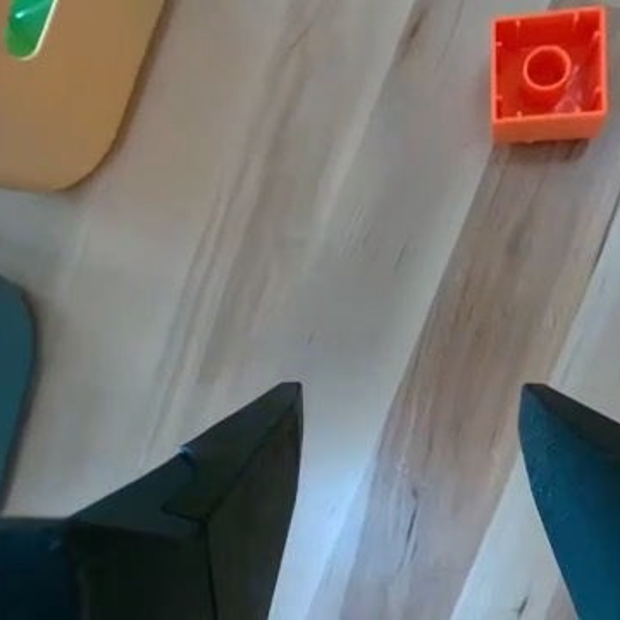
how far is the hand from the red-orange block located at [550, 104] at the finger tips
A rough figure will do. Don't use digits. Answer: Eleven centimetres.
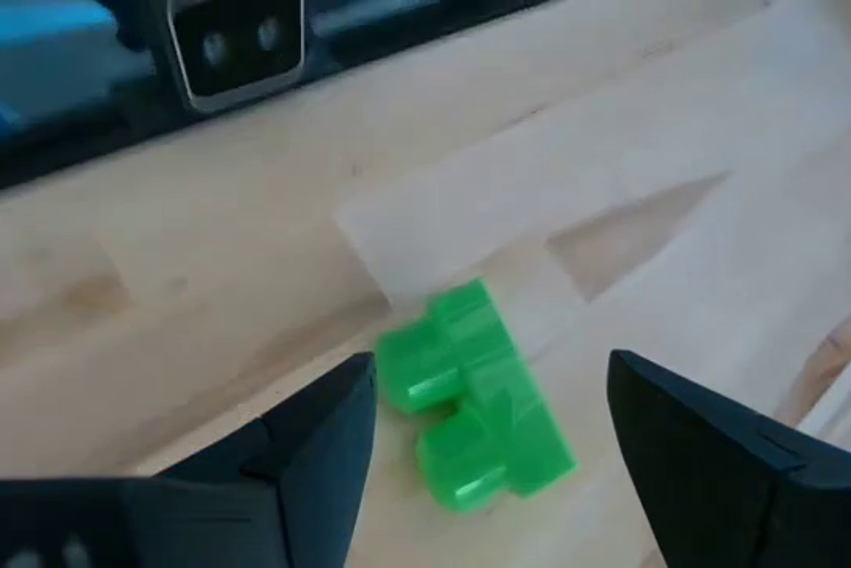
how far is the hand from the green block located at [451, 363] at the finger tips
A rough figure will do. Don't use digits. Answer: Five centimetres.
